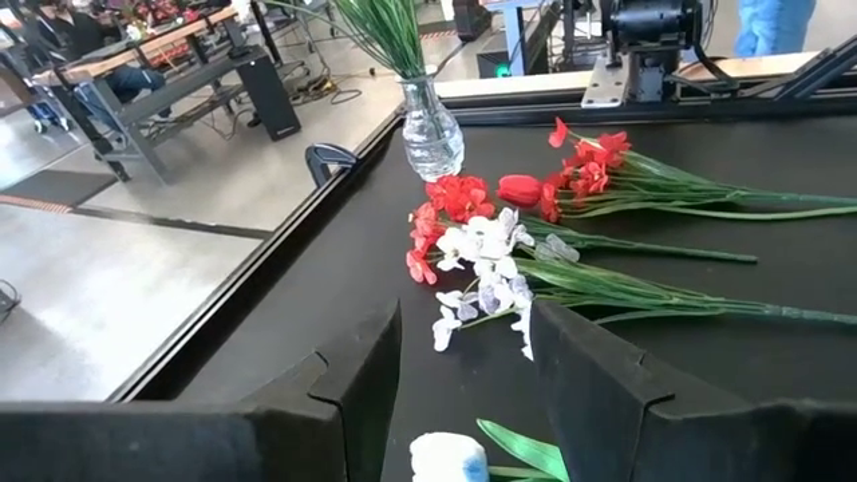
[request] Suppose a lens blur is added that grows stronger with distance from the camera. Which of the white bloom @ [447, 455] or the red bloom @ [415, 259] would be more blurred?
[reply] the red bloom
[request] Discarding the one that sits lower in the picture, which of the white bloom @ [447, 455] or the red flower @ [518, 192] is kept?
[reply] the red flower
